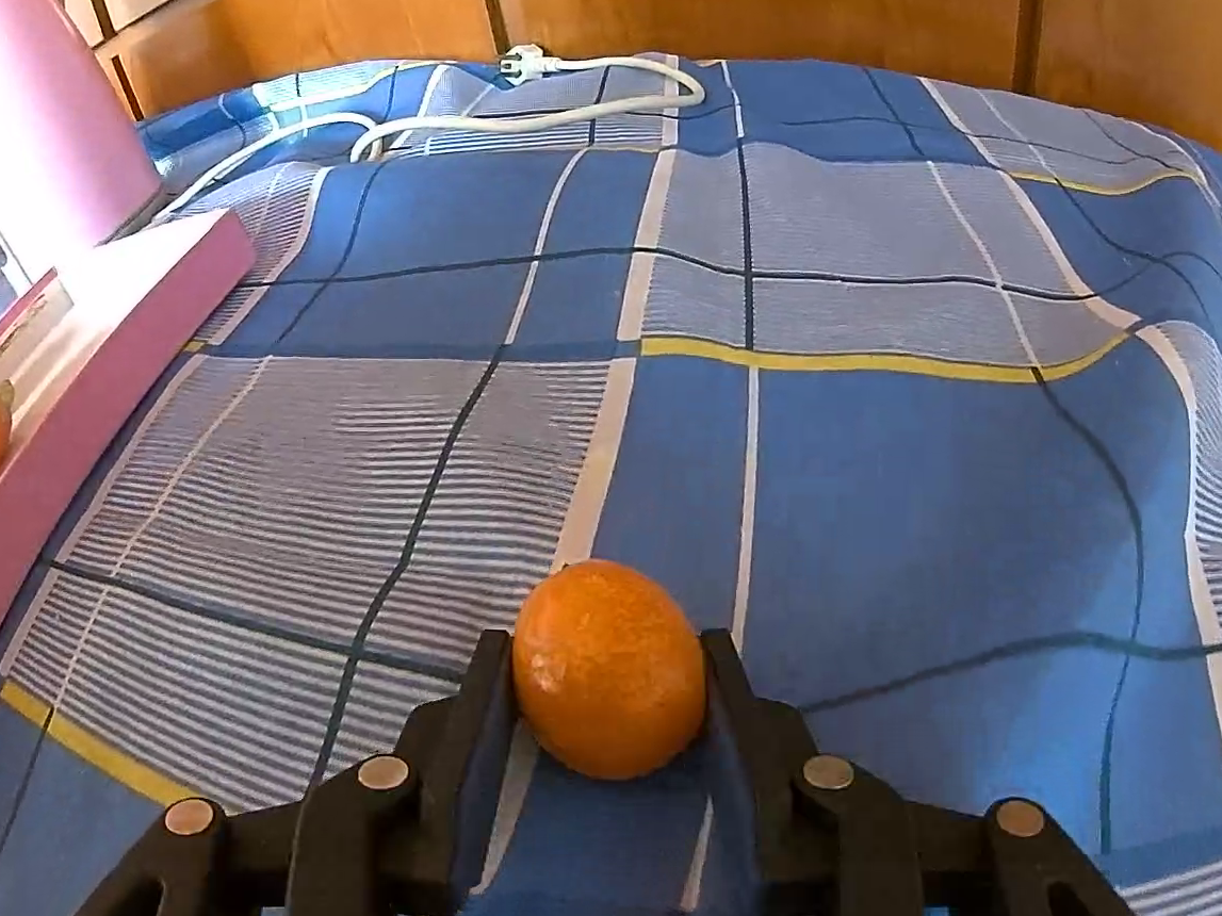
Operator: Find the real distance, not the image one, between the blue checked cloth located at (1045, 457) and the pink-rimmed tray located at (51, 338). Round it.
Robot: About 46 centimetres.
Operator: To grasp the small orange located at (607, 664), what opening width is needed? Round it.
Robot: The small orange located at (607, 664): about 3 centimetres.
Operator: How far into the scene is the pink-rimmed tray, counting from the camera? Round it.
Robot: It's roughly 28 centimetres from the lens.
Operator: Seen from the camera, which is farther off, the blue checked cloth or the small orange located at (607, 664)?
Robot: Farther: the blue checked cloth
